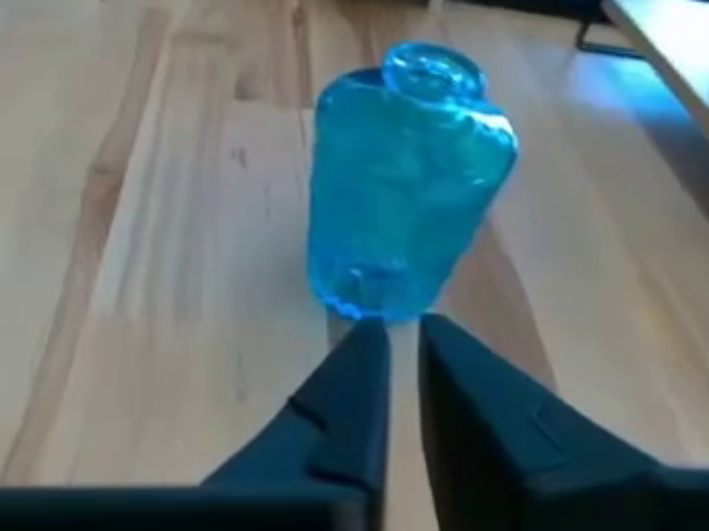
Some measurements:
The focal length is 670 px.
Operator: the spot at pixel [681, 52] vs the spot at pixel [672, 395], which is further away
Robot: The spot at pixel [681, 52].
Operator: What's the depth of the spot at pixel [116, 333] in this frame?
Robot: 9.3 inches.
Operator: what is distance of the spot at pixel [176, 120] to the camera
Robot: 13.1 inches.
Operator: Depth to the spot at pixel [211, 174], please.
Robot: 12.1 inches.
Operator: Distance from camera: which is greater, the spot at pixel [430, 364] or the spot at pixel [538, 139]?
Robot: The spot at pixel [538, 139].
